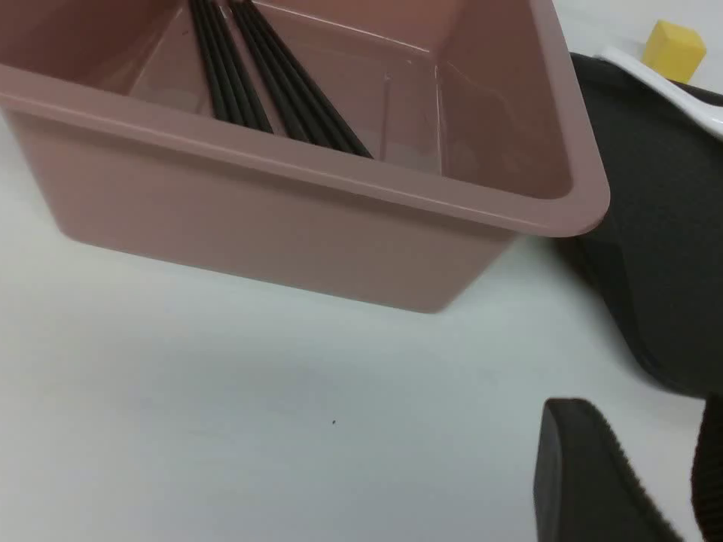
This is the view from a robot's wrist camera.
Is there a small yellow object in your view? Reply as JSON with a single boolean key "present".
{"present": true}
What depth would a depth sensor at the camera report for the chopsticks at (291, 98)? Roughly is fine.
approx. 0.35 meters
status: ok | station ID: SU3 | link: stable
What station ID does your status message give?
SU3
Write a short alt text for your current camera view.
Black sticks in a pink bin
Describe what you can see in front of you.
A dusty-pink open container holding several thin black sticks sits on a white surface. To its right is a black object with a white item on it, and a small yellow block is near the top right corner. Dark gripper fingers show at the bottom right.
